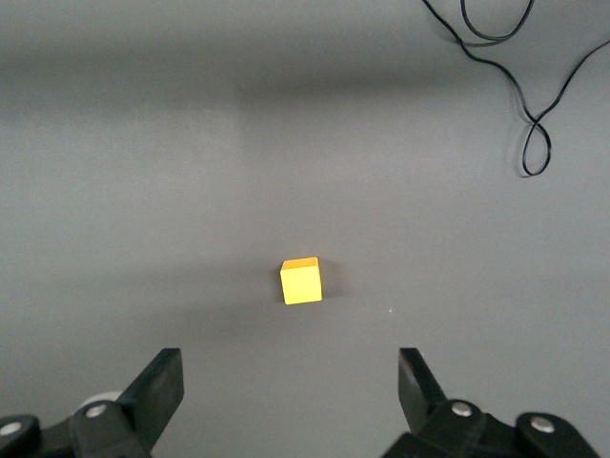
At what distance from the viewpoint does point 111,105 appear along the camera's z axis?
513 mm

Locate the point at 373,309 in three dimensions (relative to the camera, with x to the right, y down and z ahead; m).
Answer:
(0.099, 0.119, 0.555)

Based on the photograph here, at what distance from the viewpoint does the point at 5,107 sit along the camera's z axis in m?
0.516

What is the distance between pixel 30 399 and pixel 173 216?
393 millimetres

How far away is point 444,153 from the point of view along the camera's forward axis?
1.685 ft

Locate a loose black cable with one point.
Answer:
(536,121)

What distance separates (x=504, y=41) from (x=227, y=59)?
37.3 centimetres

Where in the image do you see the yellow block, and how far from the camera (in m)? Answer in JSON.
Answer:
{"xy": [302, 281], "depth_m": 0.496}

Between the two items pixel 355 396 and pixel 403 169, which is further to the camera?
pixel 355 396

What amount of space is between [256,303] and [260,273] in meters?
0.048

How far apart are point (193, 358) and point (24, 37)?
51.3 cm

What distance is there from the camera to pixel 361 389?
22.76 inches

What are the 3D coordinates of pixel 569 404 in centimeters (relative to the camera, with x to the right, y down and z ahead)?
(41.2, 27.3, 57.5)

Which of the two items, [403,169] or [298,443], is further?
[298,443]

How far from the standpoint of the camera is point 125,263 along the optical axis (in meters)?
0.551

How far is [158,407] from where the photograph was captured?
13.0 centimetres

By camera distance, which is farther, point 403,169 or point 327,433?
point 327,433

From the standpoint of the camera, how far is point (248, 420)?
0.592 m

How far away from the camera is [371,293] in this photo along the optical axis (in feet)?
1.806
